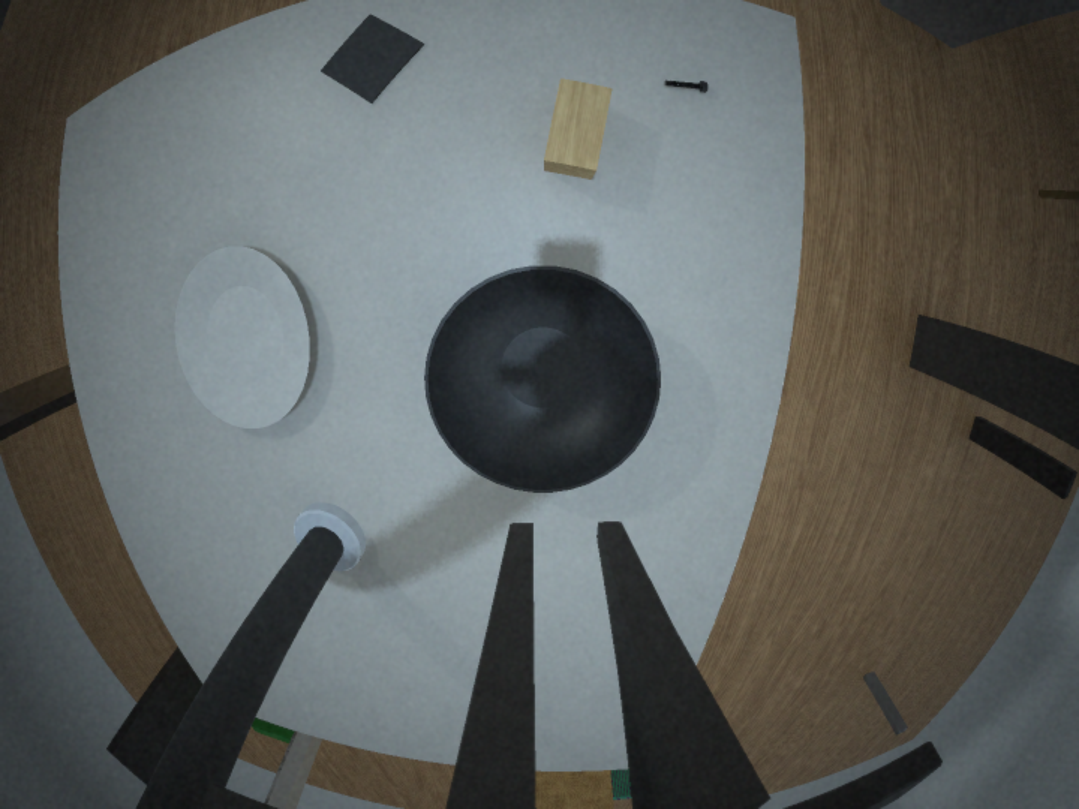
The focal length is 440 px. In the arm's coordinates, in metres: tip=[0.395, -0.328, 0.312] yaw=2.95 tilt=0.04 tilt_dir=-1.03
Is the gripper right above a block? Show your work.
Block: at (577, 129)
Spot straight below the gripper: (551, 339)
Error right in the picture ~ 0.018 m
Error up in the picture ~ 0.179 m
Picture right, in the arm's axes = (cos(yaw), sin(yaw)) = (cos(2.95), sin(2.95)) = (-0.982, 0.190)
Picture up, in the arm's axes = (-sin(yaw), cos(yaw)) = (-0.190, -0.982)
Move = error right * picture right + error up * picture up = 0.018 * (-0.982, 0.190) + 0.179 * (-0.190, -0.982) = (-0.052, -0.172) m
Goal = tip + move = (0.395, -0.328) + (-0.052, -0.172) = (0.343, -0.500) m
Distance to move = sqrt((-0.052)**2 + (-0.172)**2) = 0.180 m
Lined up (within 0.02 m)? 0.180 >= 0.02, so no
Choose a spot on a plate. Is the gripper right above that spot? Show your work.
Plate: at (242, 337)
Spot straight below the gripper: (551, 339)
Error right in the picture ~ -0.328 m
Error up in the picture ~ 0.012 m
Picture right, in the arm's axes = (cos(yaw), sin(yaw)) = (cos(2.95), sin(2.95)) = (-0.982, 0.190)
Picture up, in the arm's axes = (-sin(yaw), cos(yaw)) = (-0.190, -0.982)
Move = error right * picture right + error up * picture up = -0.328 * (-0.982, 0.190) + 0.012 * (-0.190, -0.982) = (0.320, -0.074) m
Goal = tip + move = (0.395, -0.328) + (0.320, -0.074) = (0.715, -0.402) m
Distance to move = sqrt(0.320**2 + (-0.074)**2) = 0.328 m
Lined up (within 0.02 m)? 0.328 >= 0.02, so no
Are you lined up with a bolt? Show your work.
Bolt: at (700, 86)
Spot straight below the gripper: (551, 339)
Error right in the picture ~ 0.134 m
Error up in the picture ~ 0.246 m
Picture right, in the arm's axes = (cos(yaw), sin(yaw)) = (cos(2.95), sin(2.95)) = (-0.982, 0.190)
Picture up, in the arm's axes = (-sin(yaw), cos(yaw)) = (-0.190, -0.982)
Move = error right * picture right + error up * picture up = 0.134 * (-0.982, 0.190) + 0.246 * (-0.190, -0.982) = (-0.178, -0.216) m
Goal = tip + move = (0.395, -0.328) + (-0.178, -0.216) = (0.217, -0.544) m
Distance to move = sqrt((-0.178)**2 + (-0.216)**2) = 0.280 m
Lined up (within 0.02 m)? 0.280 >= 0.02, so no
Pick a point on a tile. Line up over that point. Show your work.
Tile: at (372, 57)
Spot straight below the gripper: (551, 339)
Error right in the picture ~ -0.170 m
Error up in the picture ~ 0.283 m
Picture right, in the arm's axes = (cos(yaw), sin(yaw)) = (cos(2.95), sin(2.95)) = (-0.982, 0.190)
Picture up, in the arm's axes = (-sin(yaw), cos(yaw)) = (-0.190, -0.982)
Move = error right * picture right + error up * picture up = -0.170 * (-0.982, 0.190) + 0.283 * (-0.190, -0.982) = (0.113, -0.310) m
Goal = tip + move = (0.395, -0.328) + (0.113, -0.310) = (0.508, -0.638) m
Distance to move = sqrt(0.113**2 + (-0.310)**2) = 0.330 m
Lined up before the move (within 0.02 m)? 0.330 >= 0.02, so no
